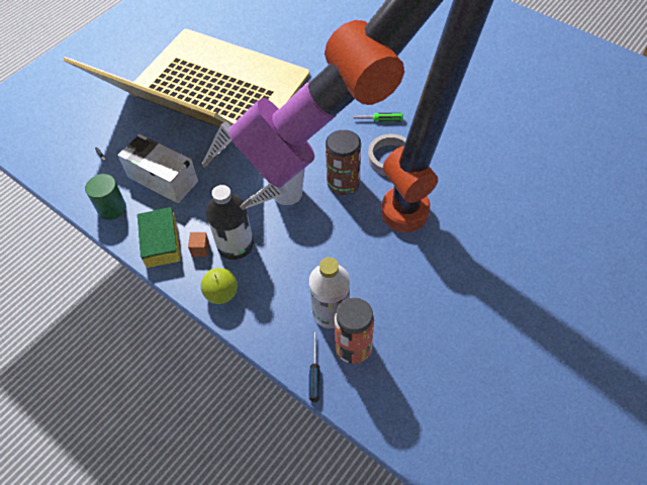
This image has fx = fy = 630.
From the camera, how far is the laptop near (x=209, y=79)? 55.6 inches
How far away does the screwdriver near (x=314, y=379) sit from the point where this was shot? 39.9 inches
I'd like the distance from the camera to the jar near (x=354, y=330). 37.0 inches
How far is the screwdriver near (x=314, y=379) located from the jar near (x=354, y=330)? 5.1 inches
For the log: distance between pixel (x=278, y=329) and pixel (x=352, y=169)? 12.9 inches
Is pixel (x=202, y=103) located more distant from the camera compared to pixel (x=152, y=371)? no
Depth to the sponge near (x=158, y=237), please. 45.2 inches
